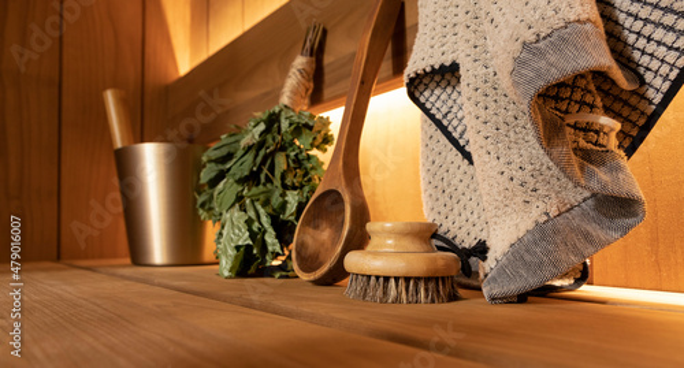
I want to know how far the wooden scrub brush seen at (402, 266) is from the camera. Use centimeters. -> Around 65.2 cm
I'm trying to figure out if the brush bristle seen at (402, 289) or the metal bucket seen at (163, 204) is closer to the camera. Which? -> The brush bristle
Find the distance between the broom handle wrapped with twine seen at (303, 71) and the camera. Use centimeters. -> Around 98.8 cm
